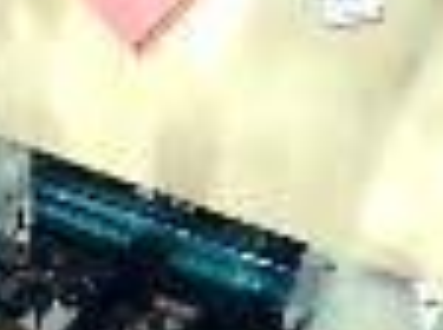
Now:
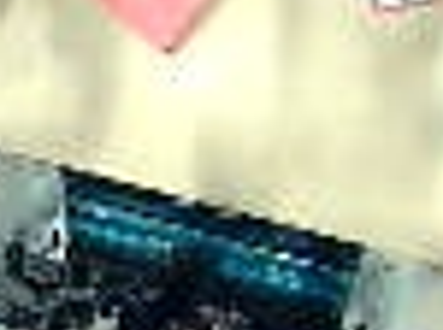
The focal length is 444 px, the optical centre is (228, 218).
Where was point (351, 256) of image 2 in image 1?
[295, 255]
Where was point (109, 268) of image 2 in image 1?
[69, 252]
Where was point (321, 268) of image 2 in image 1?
[269, 265]
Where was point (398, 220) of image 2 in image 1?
[337, 225]
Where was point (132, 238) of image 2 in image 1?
[94, 225]
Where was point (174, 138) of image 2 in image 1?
[135, 130]
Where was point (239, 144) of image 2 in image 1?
[195, 142]
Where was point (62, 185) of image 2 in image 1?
[30, 168]
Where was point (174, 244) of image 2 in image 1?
[132, 233]
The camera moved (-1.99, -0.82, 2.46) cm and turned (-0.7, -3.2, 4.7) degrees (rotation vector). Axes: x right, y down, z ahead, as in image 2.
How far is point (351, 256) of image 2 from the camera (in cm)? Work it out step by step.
Same point in image 1: (295, 255)
Lens distortion: small
With the camera's turn undone = (295, 255) rotated by (0.7, 3.2, -4.7) degrees = (323, 243)
Parallax in x = 323 - 351 = -28 px
Pixels from centre = 323 - 228 = 95 px
Depth = (focal length * move right - pixels from centre * move ahead) / parallax = (444 * (-1.99) - 95 * 2.46) / (-28) = (-883.56 - 233.7) / (-28) = -1117.26 / (-28) = 39.9 cm
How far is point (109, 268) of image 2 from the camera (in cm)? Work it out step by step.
Same point in image 1: (69, 252)
Lens distortion: too large to triangulate
Depth ~ 52.3 cm
